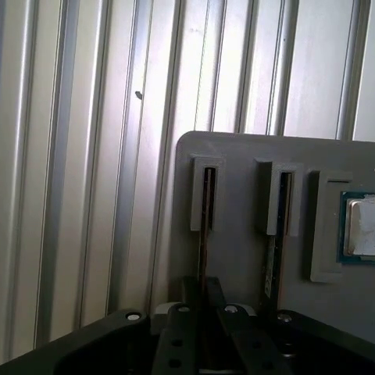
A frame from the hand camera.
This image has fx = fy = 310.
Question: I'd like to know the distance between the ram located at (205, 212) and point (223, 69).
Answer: 7.9 centimeters

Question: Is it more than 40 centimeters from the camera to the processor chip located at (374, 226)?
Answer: Nope

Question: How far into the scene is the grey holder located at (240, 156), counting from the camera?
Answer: 16.5 centimeters

